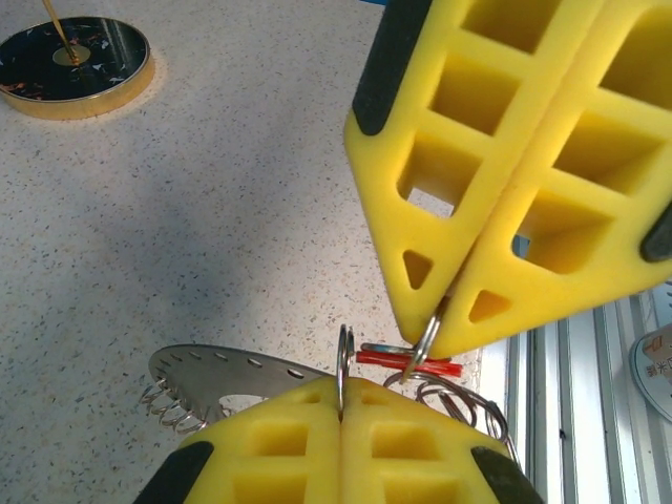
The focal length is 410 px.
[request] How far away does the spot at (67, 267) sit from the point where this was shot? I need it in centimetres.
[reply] Measured from the camera, the spot at (67, 267) is 31.2 centimetres away.
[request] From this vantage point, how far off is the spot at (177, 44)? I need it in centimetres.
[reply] The range from the camera to the spot at (177, 44) is 48.2 centimetres.
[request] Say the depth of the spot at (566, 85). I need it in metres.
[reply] The spot at (566, 85) has a depth from the camera of 0.052 metres.
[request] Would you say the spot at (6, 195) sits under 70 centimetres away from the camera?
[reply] yes
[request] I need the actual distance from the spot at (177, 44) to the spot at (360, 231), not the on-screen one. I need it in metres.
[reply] The real-world distance between the spot at (177, 44) and the spot at (360, 231) is approximately 0.337 metres.
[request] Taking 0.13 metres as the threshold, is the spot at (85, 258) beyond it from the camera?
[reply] yes
